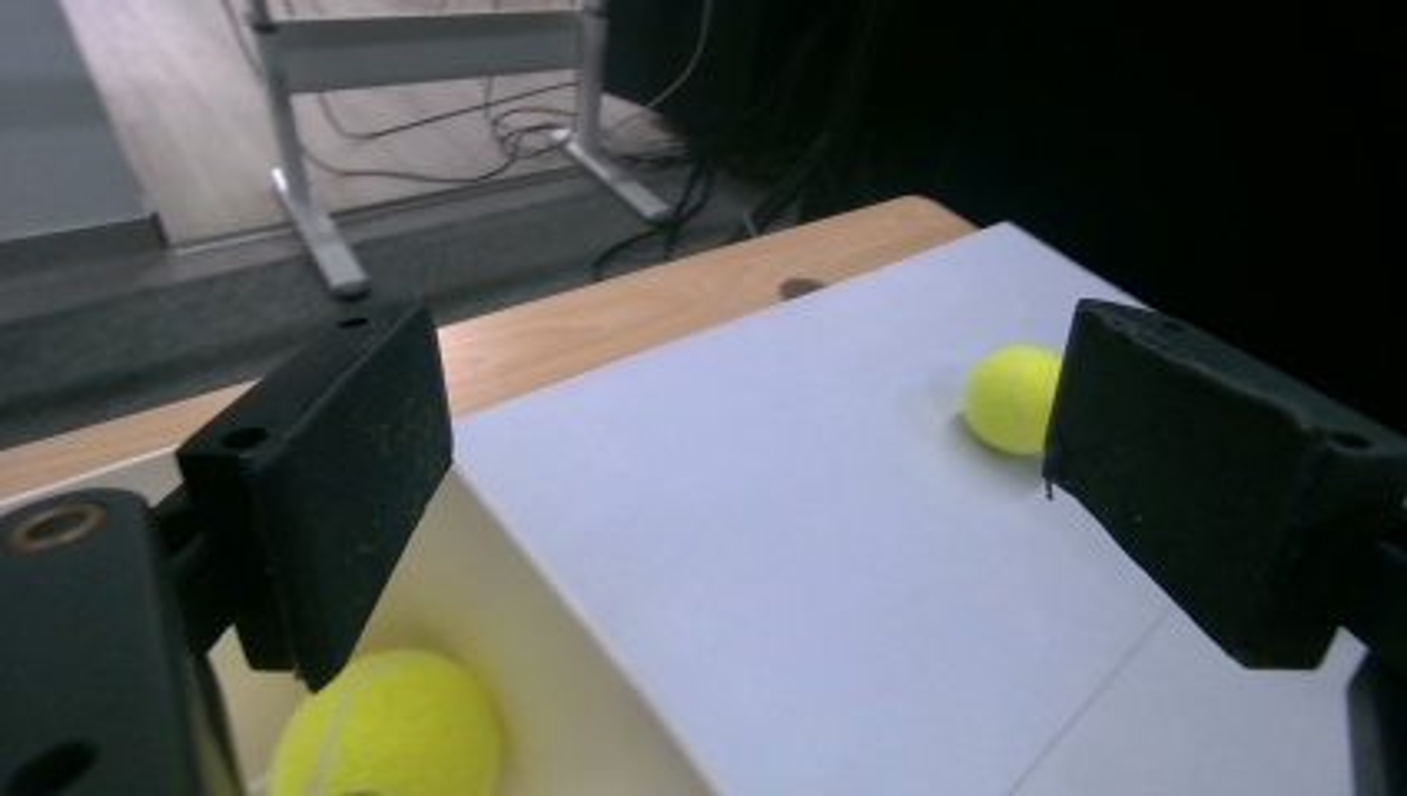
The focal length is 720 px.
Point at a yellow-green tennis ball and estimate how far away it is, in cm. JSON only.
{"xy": [1010, 396], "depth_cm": 41.2}
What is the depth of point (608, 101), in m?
2.275
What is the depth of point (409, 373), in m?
0.088
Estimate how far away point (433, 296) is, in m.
1.530
